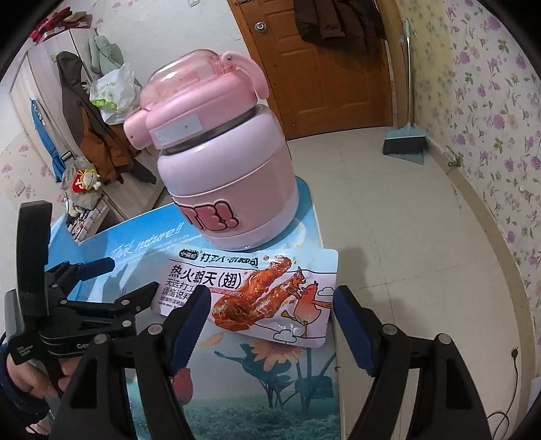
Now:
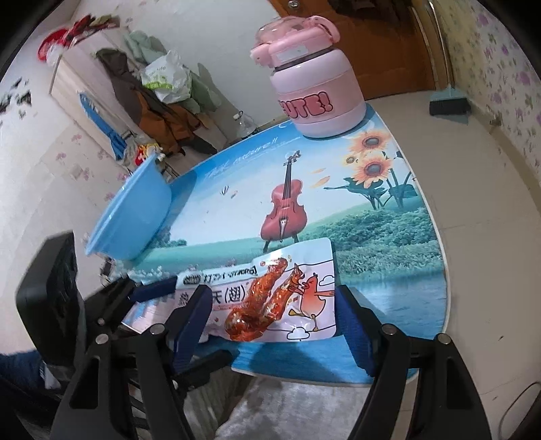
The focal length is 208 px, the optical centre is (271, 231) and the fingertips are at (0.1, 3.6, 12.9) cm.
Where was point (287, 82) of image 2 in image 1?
[172, 180]
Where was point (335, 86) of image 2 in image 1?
[246, 188]
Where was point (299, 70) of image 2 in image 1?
[187, 161]
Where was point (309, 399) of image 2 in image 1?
out of view
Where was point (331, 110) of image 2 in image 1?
[237, 225]
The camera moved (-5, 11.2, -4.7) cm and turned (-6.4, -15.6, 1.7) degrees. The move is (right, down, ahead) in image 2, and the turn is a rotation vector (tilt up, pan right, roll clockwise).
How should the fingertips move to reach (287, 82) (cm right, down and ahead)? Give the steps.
Same point in image 1: (172, 180)
Lens distortion: too large to triangulate
Estimated depth ≈ 17.9 cm
Right of the camera ≈ 1.8 cm
Down from the camera ≈ -15.8 cm
From the fingertips = (right, down, depth) − fingertips = (1.8, -15.8, 17.9) − (0.1, 3.6, 12.9) = (1.7, -19.4, 5.0) cm
Between the fingers? no
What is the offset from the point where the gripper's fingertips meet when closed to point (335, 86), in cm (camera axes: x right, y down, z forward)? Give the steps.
Same point in image 1: (246, 188)
Lens distortion: too large to triangulate
Estimated depth ≈ 17.0 cm
Right of the camera ≈ 6.8 cm
Down from the camera ≈ -15.1 cm
From the fingertips = (right, down, depth) − fingertips = (6.8, -15.1, 17.0) − (0.1, 3.6, 12.9) = (6.7, -18.7, 4.1) cm
Between the fingers? no
